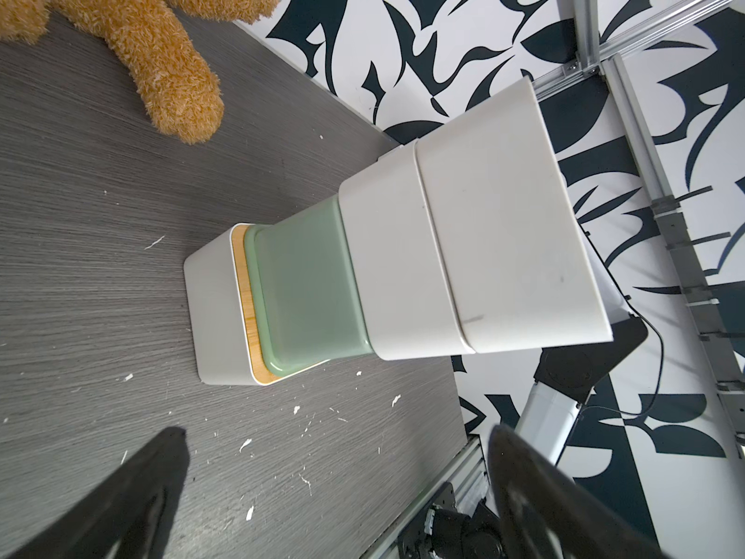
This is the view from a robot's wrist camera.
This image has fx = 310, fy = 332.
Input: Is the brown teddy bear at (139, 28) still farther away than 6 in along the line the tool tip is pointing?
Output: Yes
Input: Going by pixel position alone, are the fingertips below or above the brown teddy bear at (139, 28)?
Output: In the photo, the fingertips are below the brown teddy bear at (139, 28).
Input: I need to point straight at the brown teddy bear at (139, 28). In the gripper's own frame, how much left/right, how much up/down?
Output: It's 16.4 cm left and 14.0 cm up.
